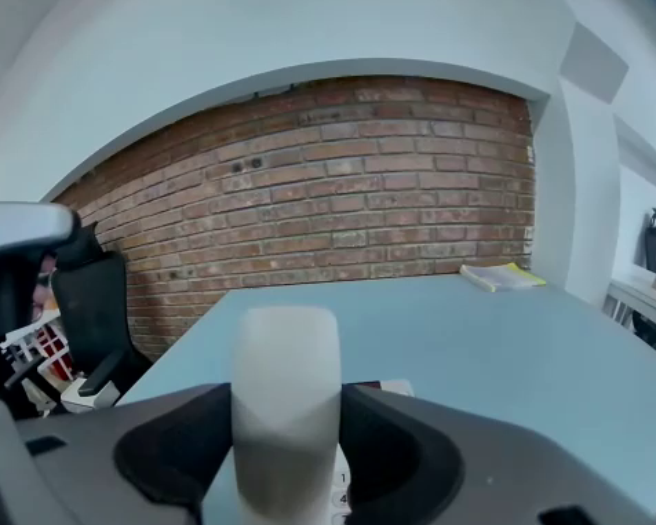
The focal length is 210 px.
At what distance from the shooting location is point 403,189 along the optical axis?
26.48 inches

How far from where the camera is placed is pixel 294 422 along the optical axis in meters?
0.071

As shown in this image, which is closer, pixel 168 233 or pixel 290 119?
pixel 290 119

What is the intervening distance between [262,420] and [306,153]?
711mm

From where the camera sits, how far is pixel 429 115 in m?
0.610

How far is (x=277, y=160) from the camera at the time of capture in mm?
645

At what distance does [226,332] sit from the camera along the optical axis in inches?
18.11

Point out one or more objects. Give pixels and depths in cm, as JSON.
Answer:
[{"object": "telephone handset", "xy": [284, 365], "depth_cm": 8.0}]

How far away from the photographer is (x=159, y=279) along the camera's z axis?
2.430 ft

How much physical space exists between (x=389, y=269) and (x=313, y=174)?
41.0cm

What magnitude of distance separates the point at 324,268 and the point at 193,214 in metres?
0.533

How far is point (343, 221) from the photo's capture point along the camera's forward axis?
697 millimetres

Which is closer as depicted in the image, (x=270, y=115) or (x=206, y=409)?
(x=206, y=409)

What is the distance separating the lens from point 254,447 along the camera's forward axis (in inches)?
2.58

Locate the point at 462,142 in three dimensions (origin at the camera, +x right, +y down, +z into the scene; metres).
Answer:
(0.467, -0.412, 0.631)

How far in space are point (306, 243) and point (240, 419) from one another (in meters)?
0.658

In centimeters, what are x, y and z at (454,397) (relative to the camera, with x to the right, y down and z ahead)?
(20.0, 19.6, 26.2)

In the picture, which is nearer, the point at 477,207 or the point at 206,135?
the point at 206,135
